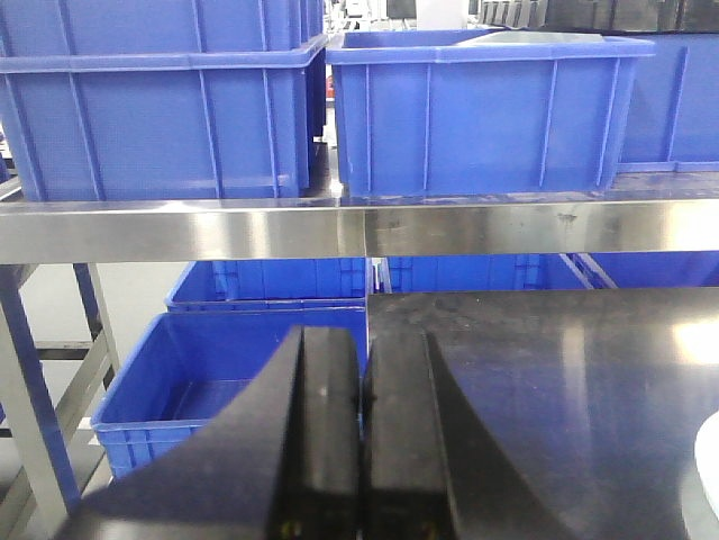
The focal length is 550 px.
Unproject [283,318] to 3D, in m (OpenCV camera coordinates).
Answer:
(-0.123, 0.142, 1.092)

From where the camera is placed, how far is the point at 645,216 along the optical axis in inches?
23.20

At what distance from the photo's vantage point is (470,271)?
1291 mm

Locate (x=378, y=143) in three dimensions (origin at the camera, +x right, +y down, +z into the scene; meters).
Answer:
(0.036, -0.117, 0.633)

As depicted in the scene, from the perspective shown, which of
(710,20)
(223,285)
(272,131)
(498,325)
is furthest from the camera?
(223,285)

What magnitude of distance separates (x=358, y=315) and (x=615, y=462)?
737 millimetres

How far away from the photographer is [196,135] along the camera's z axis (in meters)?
0.618

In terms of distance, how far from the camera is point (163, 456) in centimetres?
7.2

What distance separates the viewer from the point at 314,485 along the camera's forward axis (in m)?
0.079

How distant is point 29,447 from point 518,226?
671 millimetres

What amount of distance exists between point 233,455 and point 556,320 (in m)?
0.546

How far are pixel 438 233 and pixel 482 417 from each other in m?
0.220

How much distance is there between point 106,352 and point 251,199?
100.5 cm

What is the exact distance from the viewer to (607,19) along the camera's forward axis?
69.1 cm

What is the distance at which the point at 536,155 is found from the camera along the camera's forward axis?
0.637m

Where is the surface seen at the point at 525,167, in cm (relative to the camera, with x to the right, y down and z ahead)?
(20.6, -9.2, 64.2)

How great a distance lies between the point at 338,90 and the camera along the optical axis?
0.616 m

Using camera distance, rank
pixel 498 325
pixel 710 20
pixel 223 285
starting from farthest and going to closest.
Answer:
1. pixel 223 285
2. pixel 710 20
3. pixel 498 325

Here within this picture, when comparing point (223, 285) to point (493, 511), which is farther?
point (223, 285)

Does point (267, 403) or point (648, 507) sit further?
point (648, 507)

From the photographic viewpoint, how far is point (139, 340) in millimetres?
1006

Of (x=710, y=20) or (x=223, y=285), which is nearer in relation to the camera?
(x=710, y=20)

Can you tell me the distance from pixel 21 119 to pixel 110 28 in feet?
0.469
